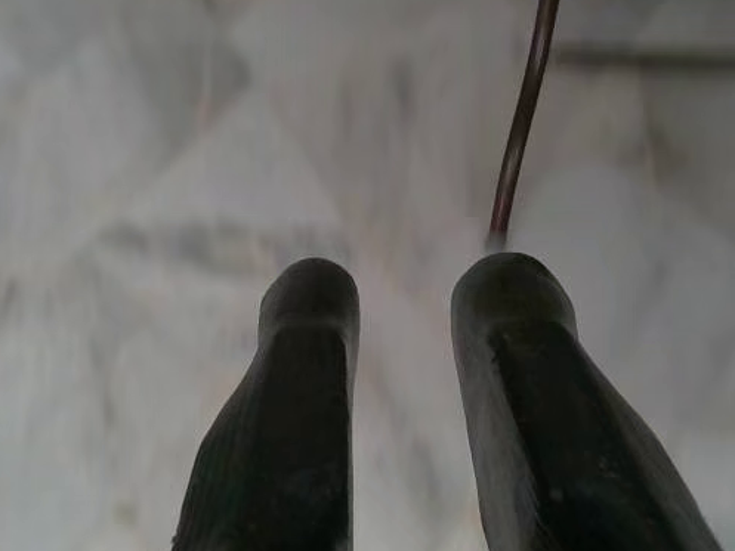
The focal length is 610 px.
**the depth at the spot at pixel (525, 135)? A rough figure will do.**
about 72 cm

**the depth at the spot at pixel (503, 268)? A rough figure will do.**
about 9 cm

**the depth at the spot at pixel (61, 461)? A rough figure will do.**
about 74 cm

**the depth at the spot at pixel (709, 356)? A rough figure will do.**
about 67 cm

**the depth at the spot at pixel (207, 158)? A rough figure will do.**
about 87 cm

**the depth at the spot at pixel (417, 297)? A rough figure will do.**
about 73 cm

